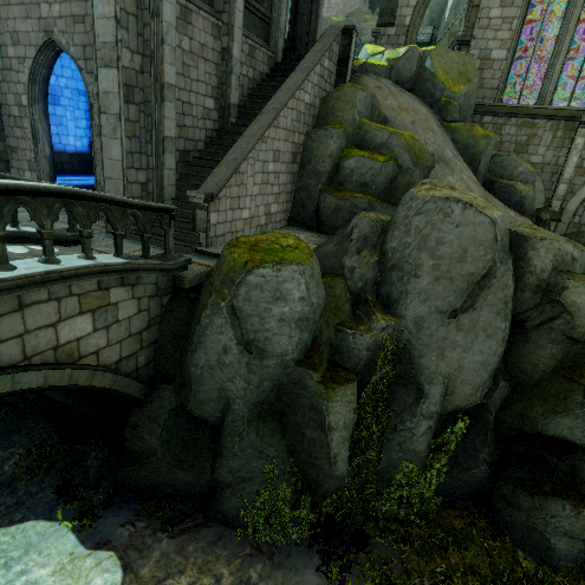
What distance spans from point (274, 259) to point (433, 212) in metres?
3.66

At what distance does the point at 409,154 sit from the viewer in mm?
13900

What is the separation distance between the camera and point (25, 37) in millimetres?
11528

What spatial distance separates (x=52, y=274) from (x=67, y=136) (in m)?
12.5

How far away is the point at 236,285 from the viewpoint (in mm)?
7490

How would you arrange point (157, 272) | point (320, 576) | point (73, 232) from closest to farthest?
1. point (157, 272)
2. point (320, 576)
3. point (73, 232)

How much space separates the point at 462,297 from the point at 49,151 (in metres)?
13.8

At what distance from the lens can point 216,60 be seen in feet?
40.3

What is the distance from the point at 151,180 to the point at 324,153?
20.7 ft

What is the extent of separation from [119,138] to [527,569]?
14111 mm

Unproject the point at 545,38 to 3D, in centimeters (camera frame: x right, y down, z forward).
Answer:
(2953, -2962, 4662)

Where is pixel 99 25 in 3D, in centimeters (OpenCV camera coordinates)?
(-458, -630, 911)

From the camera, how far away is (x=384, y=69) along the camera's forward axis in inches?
676

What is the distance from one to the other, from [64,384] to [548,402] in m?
10.1

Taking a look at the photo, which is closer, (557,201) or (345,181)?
(345,181)

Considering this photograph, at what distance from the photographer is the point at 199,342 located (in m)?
7.62

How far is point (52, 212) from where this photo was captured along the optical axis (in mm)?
5640

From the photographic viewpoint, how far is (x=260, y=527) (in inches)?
342

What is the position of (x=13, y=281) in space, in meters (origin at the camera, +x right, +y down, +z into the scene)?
(-3.79, -0.13, 5.03)

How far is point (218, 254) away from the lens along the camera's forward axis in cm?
962

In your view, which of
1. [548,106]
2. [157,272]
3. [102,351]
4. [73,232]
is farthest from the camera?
[548,106]

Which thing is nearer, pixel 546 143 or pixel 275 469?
pixel 275 469
